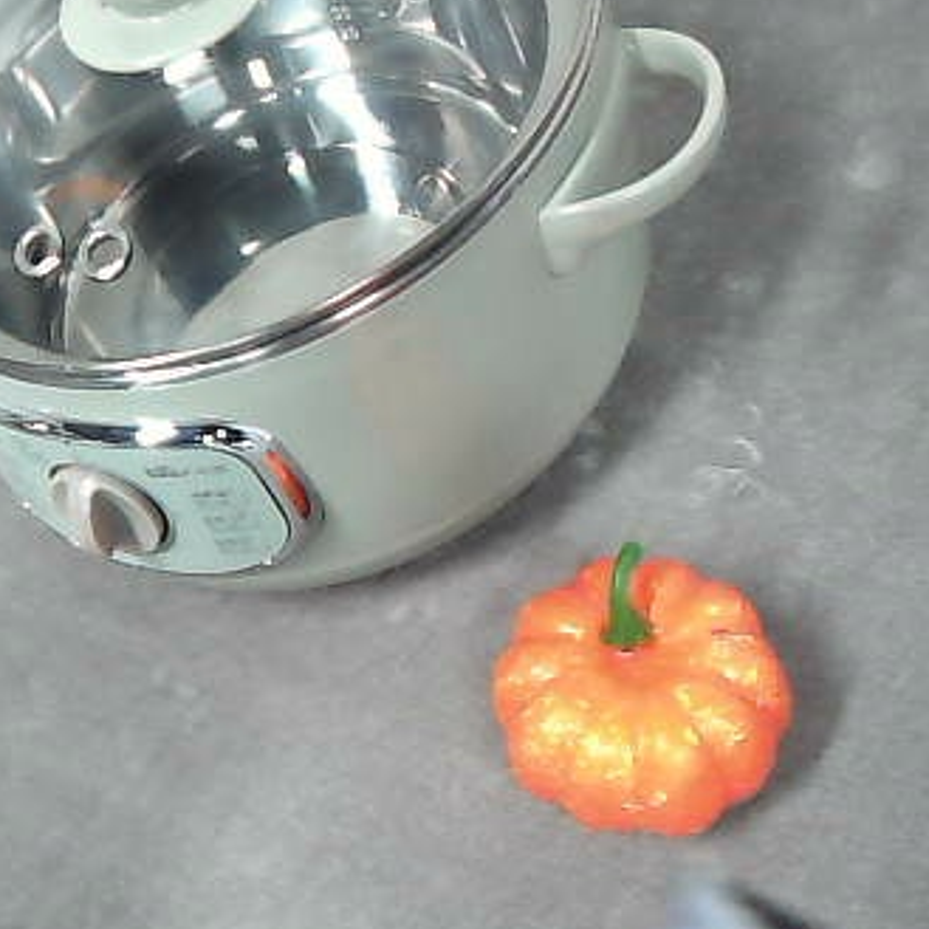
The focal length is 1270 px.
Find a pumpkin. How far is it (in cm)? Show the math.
Pixel: (645, 696)
Edge pixels: (510, 638), (778, 757)
Apparent span = sqrt((778 - 510)^2 + (757 - 638)^2) = 293 px
Real span ≈ 8.1 cm
Distance = focal length * real span / apparent span = 1270 * 8.1 / 293 = 35.1 cm
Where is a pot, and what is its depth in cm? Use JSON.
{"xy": [371, 399], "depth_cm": 36.1}
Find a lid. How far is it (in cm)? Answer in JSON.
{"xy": [230, 145], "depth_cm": 50.9}
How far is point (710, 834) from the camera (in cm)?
38.1
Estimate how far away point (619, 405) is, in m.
0.46
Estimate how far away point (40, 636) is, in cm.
49.3
